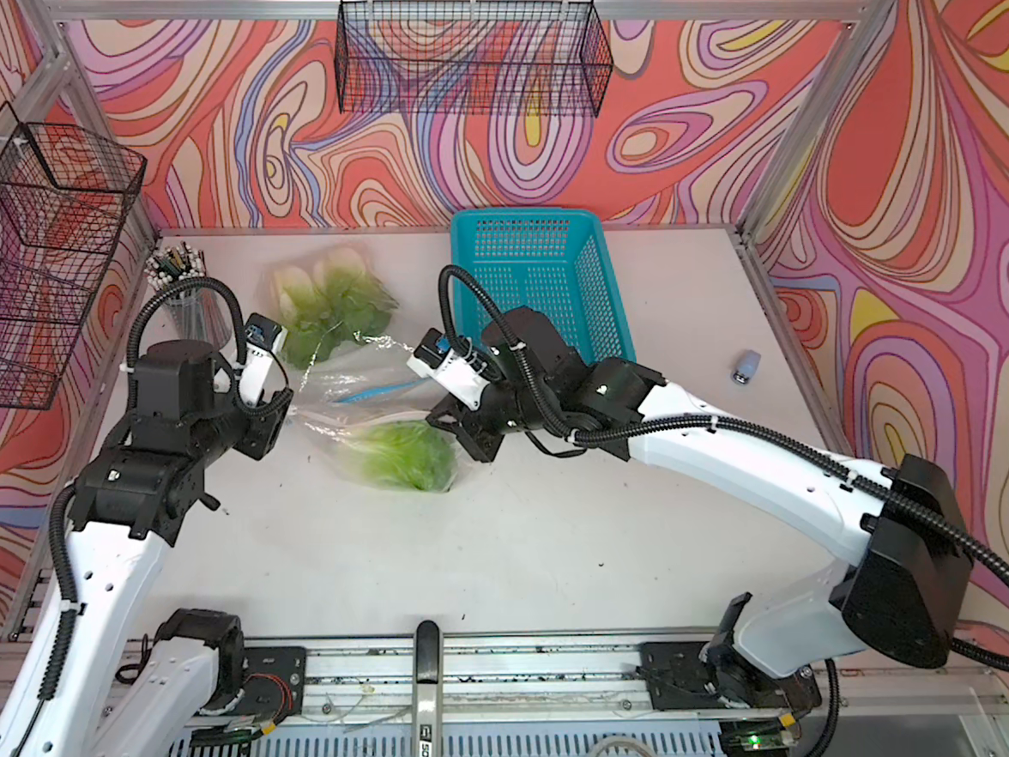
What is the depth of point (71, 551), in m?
0.46
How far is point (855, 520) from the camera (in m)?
0.43
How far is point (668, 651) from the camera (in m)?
0.76
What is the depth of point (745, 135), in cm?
111.1
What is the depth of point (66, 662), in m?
0.42
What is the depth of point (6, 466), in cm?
85.0
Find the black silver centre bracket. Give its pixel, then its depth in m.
(427, 673), 0.715 m
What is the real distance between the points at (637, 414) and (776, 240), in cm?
84.1
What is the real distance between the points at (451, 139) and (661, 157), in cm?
38.7
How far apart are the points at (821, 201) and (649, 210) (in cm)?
29.3
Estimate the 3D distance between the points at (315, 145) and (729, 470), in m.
0.86
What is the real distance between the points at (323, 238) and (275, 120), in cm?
26.3
